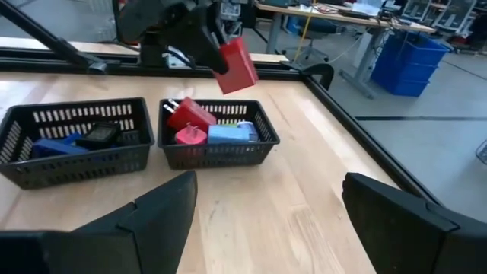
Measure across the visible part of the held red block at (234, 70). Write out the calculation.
Real size: about 5.4 cm
Endpoints: (224, 44), (242, 88)
Apparent size = sqrt((242 - 224)^2 + (88 - 44)^2) = 48 px
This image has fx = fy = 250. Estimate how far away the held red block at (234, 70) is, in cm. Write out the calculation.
Distance = focal length * real size / apparent size = 250 * 5.4 / 48 = 28.1 cm
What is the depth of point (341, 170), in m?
0.373
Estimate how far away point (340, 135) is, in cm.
45.2
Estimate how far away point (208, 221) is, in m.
0.271
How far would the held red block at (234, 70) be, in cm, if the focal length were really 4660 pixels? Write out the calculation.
Distance = focal length * real size / apparent size = 4660 * 5.4 / 48 = 524.2 cm
